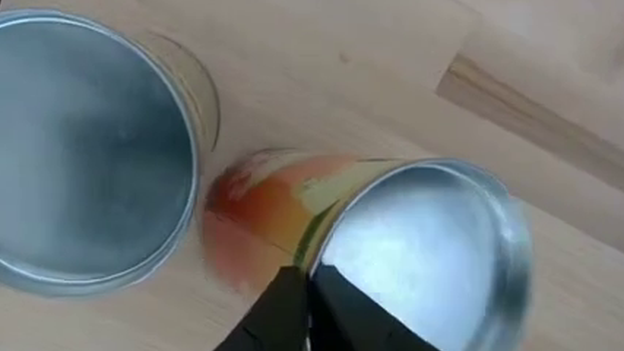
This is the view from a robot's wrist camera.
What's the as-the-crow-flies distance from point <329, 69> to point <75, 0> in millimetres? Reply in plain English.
From point <329, 69> to point <75, 0> it is 124 mm.

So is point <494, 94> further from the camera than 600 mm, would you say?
no

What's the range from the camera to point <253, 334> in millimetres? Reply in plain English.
Point <253, 334> has a depth from the camera of 68 mm.

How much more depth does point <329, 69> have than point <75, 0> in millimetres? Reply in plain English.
Taking point <75, 0> as the reference, point <329, 69> is farther away by 65 mm.

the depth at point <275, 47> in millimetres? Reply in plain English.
Point <275, 47> lies at roughly 246 mm from the camera.

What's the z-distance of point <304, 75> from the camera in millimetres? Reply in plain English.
The estimated depth of point <304, 75> from the camera is 252 mm.

